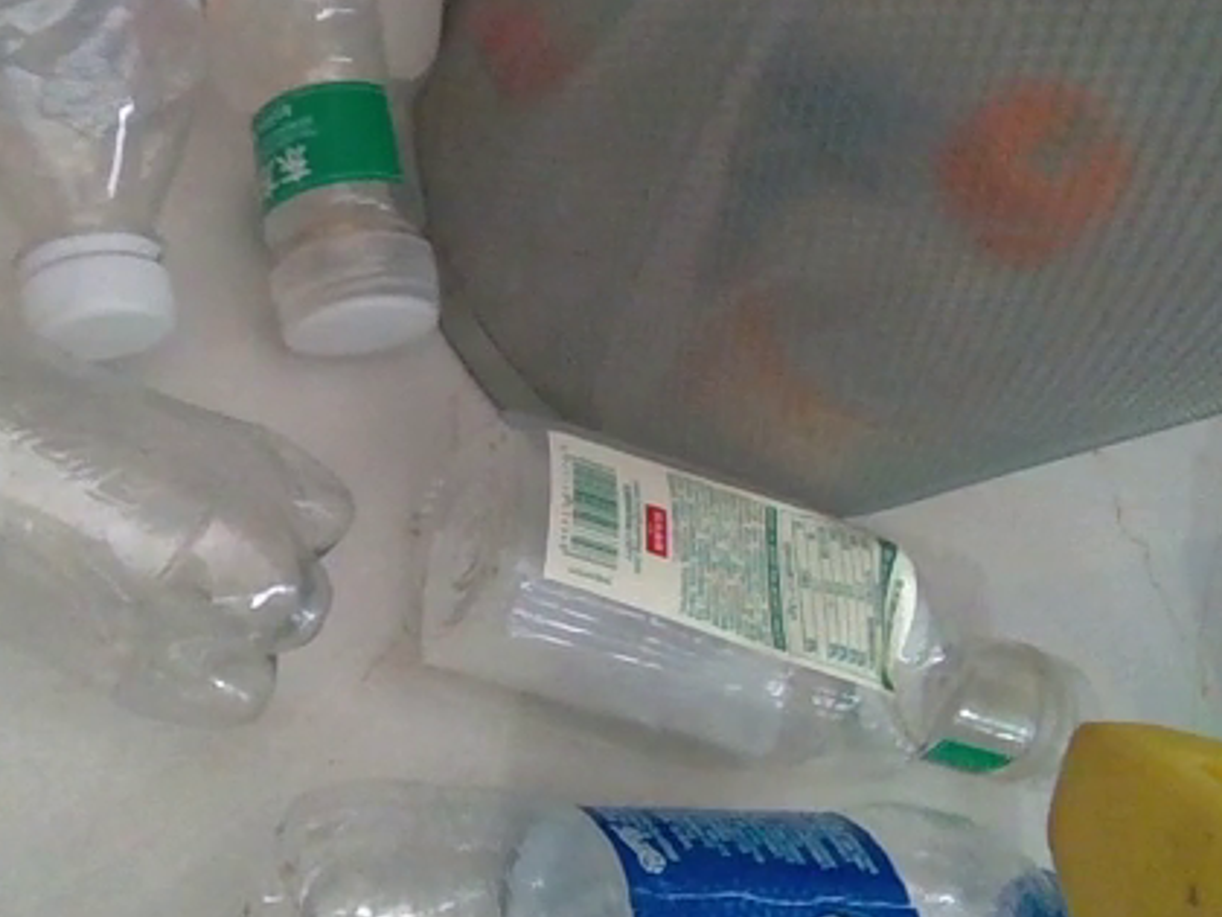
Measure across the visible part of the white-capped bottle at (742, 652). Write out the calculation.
Real span ~ 6.4 cm
Edges: (714, 745), (788, 505)
Apparent span = sqrt((788 - 714)**2 + (745 - 505)**2) = 251 px
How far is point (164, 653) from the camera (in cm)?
21.9
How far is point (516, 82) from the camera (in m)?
0.29
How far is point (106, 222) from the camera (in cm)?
24.9
